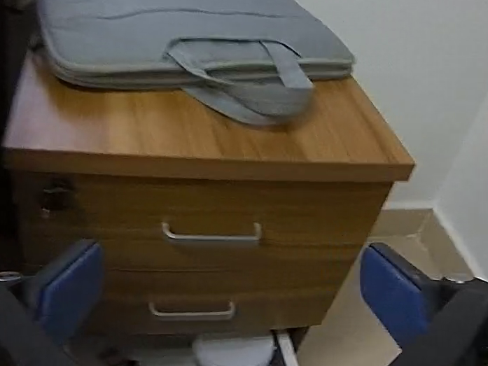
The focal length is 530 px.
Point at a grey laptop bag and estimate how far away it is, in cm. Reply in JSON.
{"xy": [225, 38], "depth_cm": 59.2}
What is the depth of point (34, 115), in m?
0.463
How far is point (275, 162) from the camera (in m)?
0.481
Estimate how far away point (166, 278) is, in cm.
54.7
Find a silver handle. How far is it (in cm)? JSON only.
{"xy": [229, 313], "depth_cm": 60.3}
